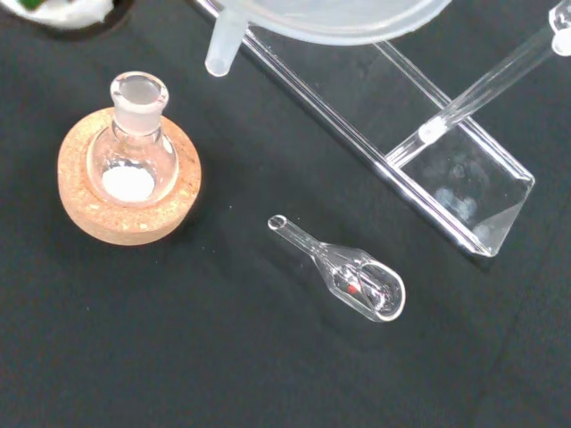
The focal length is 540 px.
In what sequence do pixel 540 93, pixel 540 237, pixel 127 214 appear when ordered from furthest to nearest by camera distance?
1. pixel 540 93
2. pixel 540 237
3. pixel 127 214

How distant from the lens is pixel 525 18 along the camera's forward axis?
54.6 cm

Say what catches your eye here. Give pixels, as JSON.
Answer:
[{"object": "cork ring", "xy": [126, 218]}]

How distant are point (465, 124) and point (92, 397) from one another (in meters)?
0.354

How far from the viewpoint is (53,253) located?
0.312 m

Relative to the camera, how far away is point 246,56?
1.334 feet

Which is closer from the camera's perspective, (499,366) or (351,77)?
(499,366)

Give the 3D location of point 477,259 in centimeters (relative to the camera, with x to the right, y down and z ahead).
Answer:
(14.7, 3.5, 42.6)

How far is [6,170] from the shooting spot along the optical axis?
317mm

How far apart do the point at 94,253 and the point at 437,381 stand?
0.242 metres

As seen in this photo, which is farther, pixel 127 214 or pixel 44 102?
pixel 44 102

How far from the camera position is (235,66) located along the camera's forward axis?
15.74 inches

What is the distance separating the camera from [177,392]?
31.3 cm

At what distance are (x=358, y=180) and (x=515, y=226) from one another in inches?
5.72

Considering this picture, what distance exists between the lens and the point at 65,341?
0.300 m

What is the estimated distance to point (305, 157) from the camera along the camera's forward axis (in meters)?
0.397

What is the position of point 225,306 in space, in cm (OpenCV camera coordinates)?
(-3.9, 5.7, 33.9)

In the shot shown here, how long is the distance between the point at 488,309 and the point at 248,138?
221 millimetres
